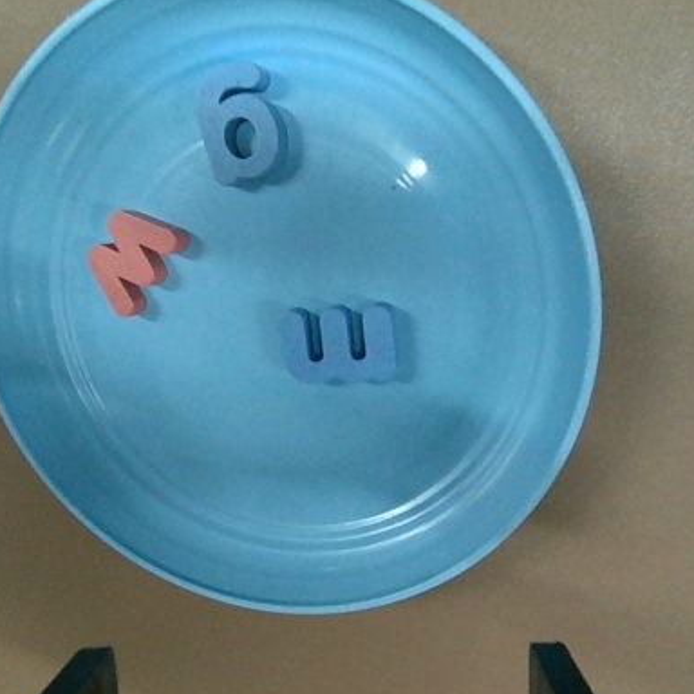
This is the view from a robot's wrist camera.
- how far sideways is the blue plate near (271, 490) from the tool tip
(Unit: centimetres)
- 2 centimetres left
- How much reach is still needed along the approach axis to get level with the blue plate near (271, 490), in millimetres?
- 85 millimetres
